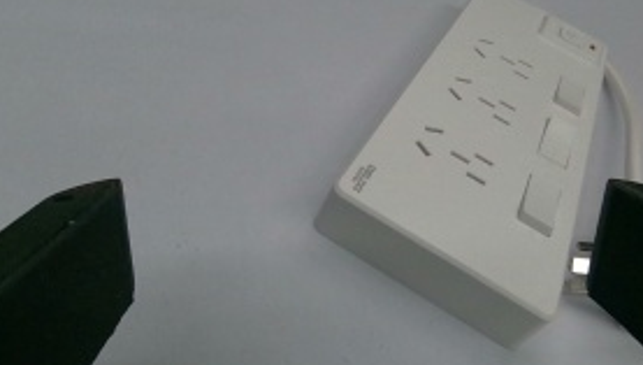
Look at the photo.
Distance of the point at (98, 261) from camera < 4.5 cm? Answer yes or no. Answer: no
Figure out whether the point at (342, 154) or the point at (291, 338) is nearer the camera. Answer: the point at (291, 338)
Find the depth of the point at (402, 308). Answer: 17.9 cm
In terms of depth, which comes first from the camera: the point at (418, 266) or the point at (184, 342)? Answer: the point at (184, 342)
